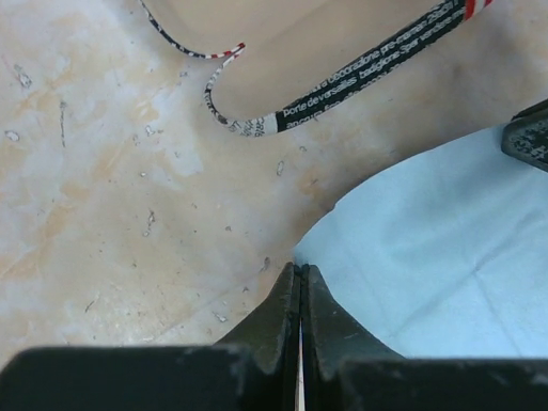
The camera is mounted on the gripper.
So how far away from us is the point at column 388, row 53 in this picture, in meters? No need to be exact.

around 0.13 m

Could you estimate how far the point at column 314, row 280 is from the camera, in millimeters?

around 126 mm

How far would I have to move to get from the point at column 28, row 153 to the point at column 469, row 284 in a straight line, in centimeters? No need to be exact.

around 20 cm

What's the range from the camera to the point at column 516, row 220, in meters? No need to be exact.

around 0.18 m

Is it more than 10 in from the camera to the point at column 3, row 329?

no

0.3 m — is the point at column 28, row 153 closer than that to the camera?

yes

